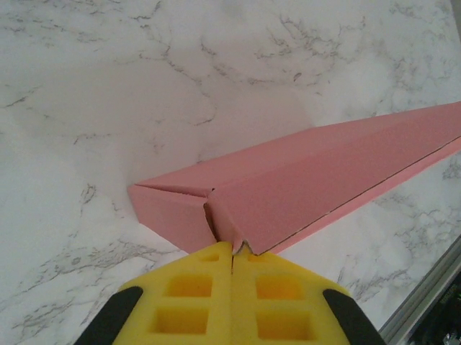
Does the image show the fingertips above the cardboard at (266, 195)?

No

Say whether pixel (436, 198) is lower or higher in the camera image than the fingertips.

Higher

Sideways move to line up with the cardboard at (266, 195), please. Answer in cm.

Right 1.3 centimeters

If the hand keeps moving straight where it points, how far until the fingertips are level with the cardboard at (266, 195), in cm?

2.1 centimeters

